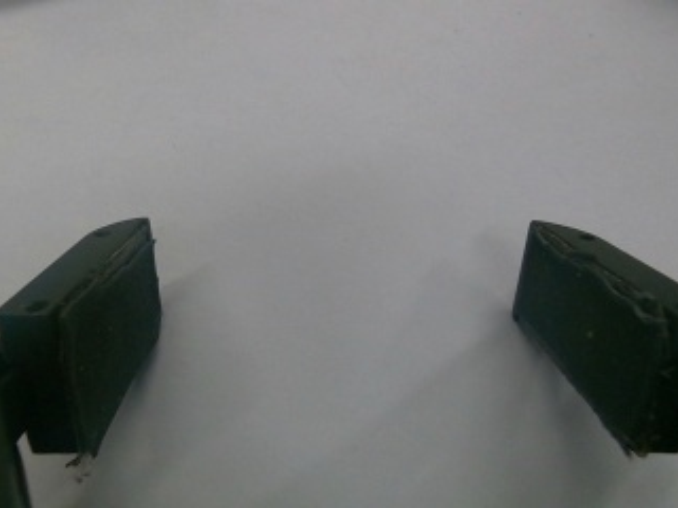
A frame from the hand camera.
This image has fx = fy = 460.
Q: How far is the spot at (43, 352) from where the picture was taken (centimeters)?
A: That's 5.8 centimeters.
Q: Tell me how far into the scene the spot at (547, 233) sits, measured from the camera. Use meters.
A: Somewhere near 0.084 meters.
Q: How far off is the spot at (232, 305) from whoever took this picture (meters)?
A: Roughly 0.104 meters.
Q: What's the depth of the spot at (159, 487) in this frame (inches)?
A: Roughly 3.2 inches.
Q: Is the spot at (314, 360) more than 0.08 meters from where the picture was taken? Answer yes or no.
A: yes
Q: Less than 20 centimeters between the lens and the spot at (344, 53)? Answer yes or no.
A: yes
